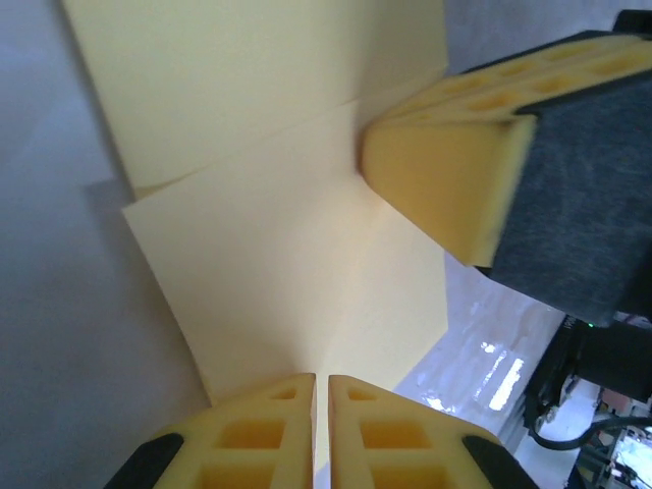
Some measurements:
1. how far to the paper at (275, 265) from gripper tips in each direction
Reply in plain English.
Along the gripper's own axes, the paper at (275, 265) is offset from the fingertips by 1.1cm left, 2.7cm up and 1.3cm forward.
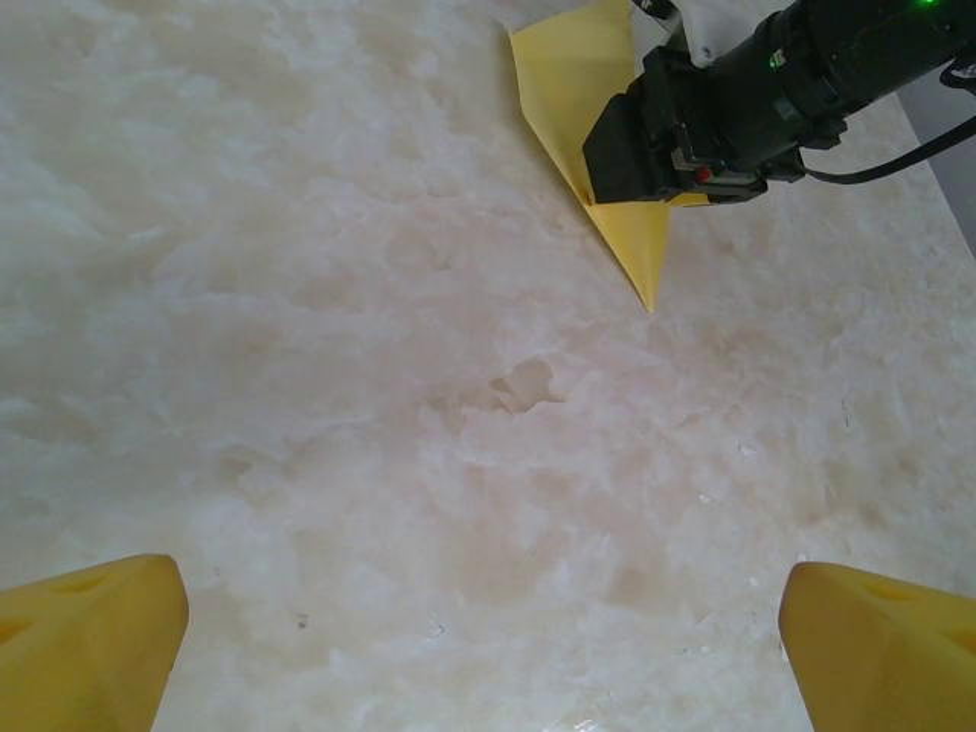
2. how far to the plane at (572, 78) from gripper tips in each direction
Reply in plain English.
Along the gripper's own axes, the plane at (572, 78) is offset from the fingertips by 5.8cm right, 7.3cm up and 36.0cm forward.
